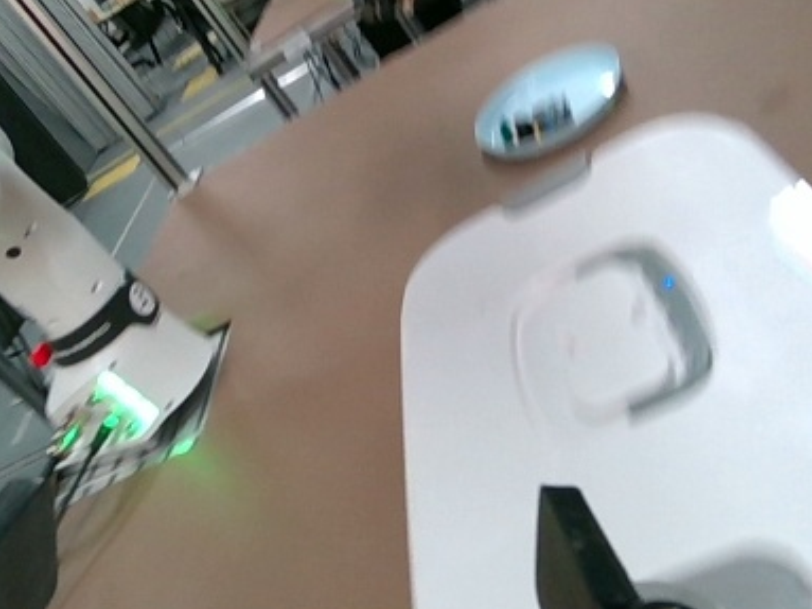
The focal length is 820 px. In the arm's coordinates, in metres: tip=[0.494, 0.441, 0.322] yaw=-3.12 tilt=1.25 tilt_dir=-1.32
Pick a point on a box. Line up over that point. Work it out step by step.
Box: pixel (715, 433)
Spot straight below the gripper: below the image
Error right in the image ≈ 0.065 m
Error up in the image ≈ 0.128 m
Image right, in the arm's axes = (cos(yaw), sin(yaw)) = (cos(-3.12), sin(-3.12)) = (-1.000, -0.022)
Image up, in the arm's axes = (-sin(yaw), cos(yaw)) = (0.022, -1.000)
Move = error right * image right + error up * image up = 0.065 * (-1.000, -0.022) + 0.128 * (0.022, -1.000) = (-0.062, -0.129) m
Target = tip + move = (0.494, 0.441) + (-0.062, -0.129) = (0.432, 0.312) m
Distance to move = sqrt((-0.062)^2 + (-0.129)^2) = 0.143 m
Lined up before the move (within 0.02 m)? 0.143 >= 0.02, so no
